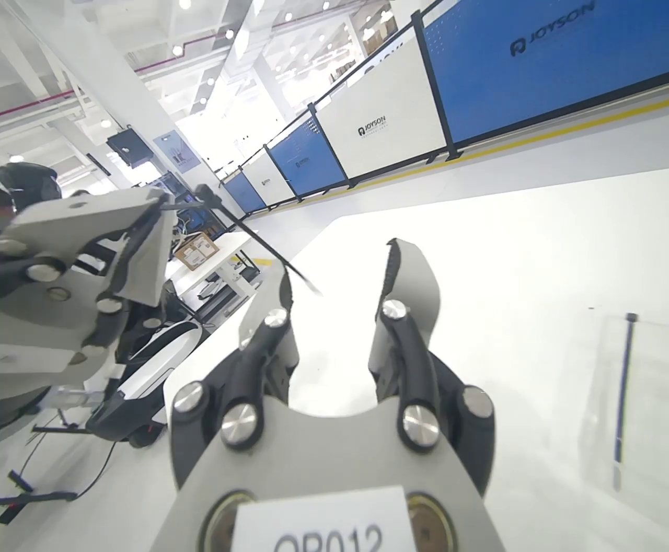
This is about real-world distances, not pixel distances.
how far away is the spot at pixel (71, 169) from the spot at pixel (162, 130) -> 2.32 metres
how far away is the spot at pixel (438, 171) from the white table at (523, 235) -> 2.12 metres
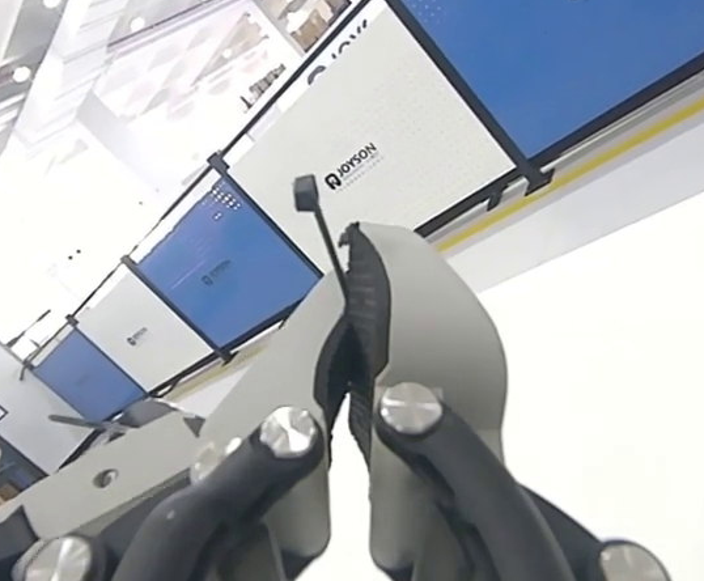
how far away is the spot at pixel (671, 441) from the spot at pixel (236, 330) -> 3.65 metres
how far away is the spot at pixel (649, 189) from the spot at pixel (348, 84) -> 1.36 metres
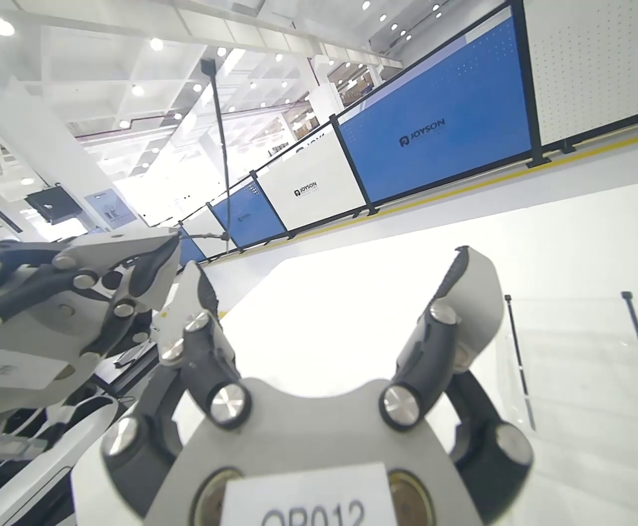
how far away is the spot at pixel (336, 281) from the spot at pixel (141, 72) -> 8.21 metres
how far away is the spot at pixel (258, 19) from the spot at pixel (364, 226) -> 7.78 metres
